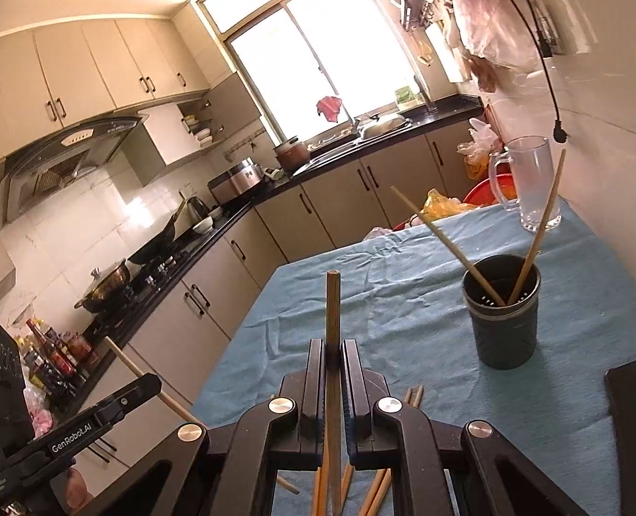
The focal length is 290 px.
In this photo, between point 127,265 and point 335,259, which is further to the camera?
point 127,265

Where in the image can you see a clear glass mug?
(531, 180)

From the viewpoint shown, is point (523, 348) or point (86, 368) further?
point (86, 368)

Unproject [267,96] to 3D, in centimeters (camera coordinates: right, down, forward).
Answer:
(-39.0, -124.7, 198.1)

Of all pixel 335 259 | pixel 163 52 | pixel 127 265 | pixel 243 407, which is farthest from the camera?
pixel 163 52

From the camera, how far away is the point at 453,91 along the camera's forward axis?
1.488 m

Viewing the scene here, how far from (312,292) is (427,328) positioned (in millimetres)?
276

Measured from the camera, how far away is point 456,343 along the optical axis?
0.319 m

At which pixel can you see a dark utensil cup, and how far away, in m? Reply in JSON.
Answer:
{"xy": [505, 323], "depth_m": 0.218}

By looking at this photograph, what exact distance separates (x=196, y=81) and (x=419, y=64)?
158.8 centimetres

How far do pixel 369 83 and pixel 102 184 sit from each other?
184.2cm

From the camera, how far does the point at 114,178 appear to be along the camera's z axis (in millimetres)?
1471

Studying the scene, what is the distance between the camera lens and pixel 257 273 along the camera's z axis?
1663 millimetres

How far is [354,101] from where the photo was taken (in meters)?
1.838

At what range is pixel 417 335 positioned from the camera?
1.193 ft

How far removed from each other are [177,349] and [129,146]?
1.362 meters

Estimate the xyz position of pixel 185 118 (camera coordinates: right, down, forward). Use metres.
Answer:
(-0.978, -1.032, 1.825)

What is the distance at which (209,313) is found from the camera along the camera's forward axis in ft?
4.176

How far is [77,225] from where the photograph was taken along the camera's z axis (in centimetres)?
119.4
